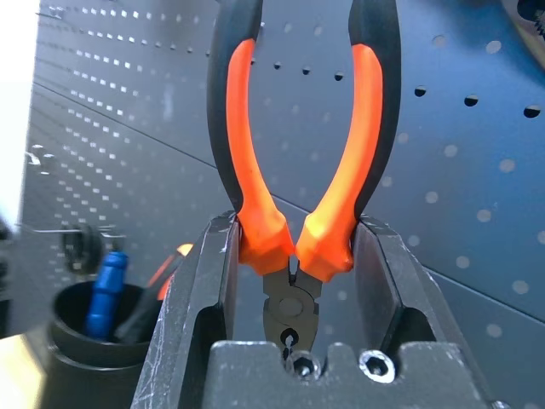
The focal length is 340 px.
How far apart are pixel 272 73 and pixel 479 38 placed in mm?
126

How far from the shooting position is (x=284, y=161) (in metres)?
0.234

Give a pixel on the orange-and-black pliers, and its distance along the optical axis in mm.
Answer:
[328,232], 100 mm

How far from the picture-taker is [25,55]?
518 millimetres

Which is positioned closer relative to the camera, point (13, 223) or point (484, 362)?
point (484, 362)

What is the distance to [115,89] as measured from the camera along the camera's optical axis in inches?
14.65

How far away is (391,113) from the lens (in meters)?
0.091

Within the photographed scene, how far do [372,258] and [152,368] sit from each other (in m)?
0.060

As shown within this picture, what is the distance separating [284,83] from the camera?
233 millimetres

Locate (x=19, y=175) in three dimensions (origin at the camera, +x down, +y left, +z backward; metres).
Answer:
(-0.049, 0.414, -0.564)

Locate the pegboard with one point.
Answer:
[477, 170]

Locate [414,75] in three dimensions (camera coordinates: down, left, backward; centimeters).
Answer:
(-7.1, -8.2, -18.2)

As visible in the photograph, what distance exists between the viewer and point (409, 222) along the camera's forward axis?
18.4 centimetres

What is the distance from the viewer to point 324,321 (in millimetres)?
217

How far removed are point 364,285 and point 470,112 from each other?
124 mm

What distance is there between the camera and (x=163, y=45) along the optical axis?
1.039 feet

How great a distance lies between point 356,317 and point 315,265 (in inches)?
4.58

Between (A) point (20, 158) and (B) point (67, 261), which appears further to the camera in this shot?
(A) point (20, 158)

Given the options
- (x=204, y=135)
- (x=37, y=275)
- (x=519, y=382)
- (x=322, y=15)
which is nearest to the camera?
(x=519, y=382)
